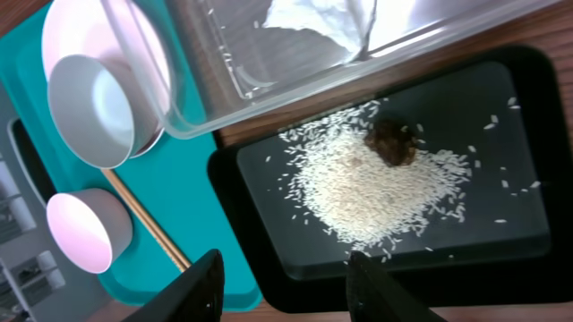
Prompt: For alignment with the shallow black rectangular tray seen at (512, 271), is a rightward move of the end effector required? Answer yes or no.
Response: yes

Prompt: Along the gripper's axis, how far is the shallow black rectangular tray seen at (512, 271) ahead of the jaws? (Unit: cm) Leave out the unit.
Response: 11.1

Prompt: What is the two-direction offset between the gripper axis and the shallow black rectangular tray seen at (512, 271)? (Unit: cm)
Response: 19.2 to the right, 11.5 down

